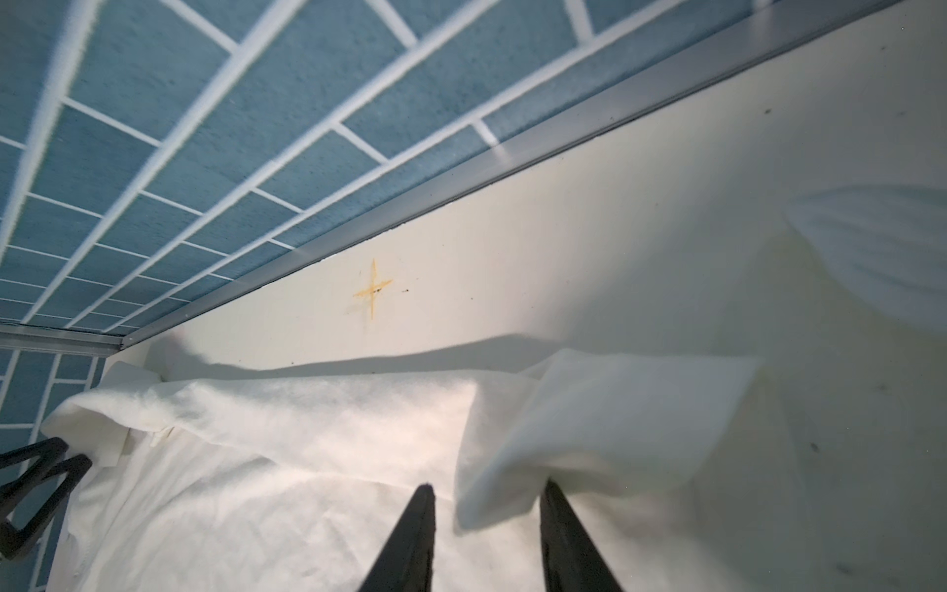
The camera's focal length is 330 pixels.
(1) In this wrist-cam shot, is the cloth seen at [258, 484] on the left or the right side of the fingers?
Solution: left
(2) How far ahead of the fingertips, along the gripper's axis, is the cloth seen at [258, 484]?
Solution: 9.0 centimetres
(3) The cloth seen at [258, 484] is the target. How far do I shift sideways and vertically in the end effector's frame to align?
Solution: left by 14.9 centimetres, then down by 11.2 centimetres
